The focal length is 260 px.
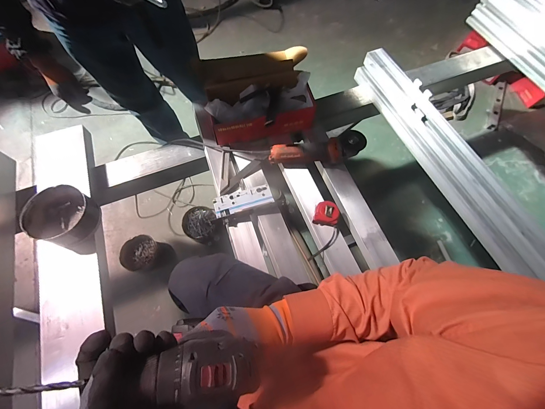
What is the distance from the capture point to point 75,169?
82.4cm

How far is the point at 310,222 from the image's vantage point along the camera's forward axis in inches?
30.19

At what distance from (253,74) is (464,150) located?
0.779 meters

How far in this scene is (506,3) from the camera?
113.5cm

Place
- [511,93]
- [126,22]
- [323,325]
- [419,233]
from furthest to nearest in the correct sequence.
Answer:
[511,93], [419,233], [126,22], [323,325]

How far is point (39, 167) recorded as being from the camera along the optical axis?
0.829m

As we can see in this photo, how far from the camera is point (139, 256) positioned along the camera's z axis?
125.2 centimetres

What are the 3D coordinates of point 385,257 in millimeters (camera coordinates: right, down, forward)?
(318, 147, 733)

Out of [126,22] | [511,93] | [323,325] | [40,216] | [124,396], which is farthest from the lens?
[511,93]

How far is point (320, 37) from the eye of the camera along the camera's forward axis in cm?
201.6

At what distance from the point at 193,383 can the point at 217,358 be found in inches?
1.12

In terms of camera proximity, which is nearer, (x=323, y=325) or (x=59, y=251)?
(x=323, y=325)

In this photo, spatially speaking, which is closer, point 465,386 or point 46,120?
point 465,386

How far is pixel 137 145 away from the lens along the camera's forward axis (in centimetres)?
159.4

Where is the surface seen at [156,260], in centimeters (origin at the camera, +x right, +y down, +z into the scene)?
(-57.8, 27.9, 126.9)

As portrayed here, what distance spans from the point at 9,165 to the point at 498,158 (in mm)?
2480

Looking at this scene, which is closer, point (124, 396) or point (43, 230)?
point (124, 396)

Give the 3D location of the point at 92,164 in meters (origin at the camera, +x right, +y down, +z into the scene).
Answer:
(-0.619, -0.140, 0.858)

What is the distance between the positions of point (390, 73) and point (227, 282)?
1.019 meters

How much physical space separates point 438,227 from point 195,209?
1.294 m

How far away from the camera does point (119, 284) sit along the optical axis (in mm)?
1190

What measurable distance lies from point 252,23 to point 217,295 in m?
2.297

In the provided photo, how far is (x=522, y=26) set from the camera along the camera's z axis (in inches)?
43.79
